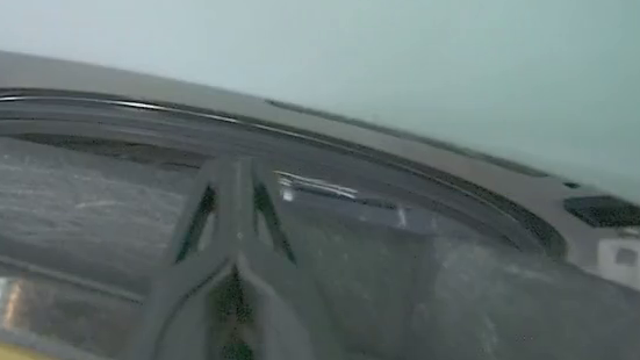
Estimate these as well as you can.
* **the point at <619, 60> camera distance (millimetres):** 86
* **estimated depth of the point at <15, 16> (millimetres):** 97
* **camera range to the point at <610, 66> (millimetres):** 88
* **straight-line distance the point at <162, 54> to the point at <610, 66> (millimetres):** 73
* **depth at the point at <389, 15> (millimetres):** 83
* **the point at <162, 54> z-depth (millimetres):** 103
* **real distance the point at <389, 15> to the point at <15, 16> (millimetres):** 68
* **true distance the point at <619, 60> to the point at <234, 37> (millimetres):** 57
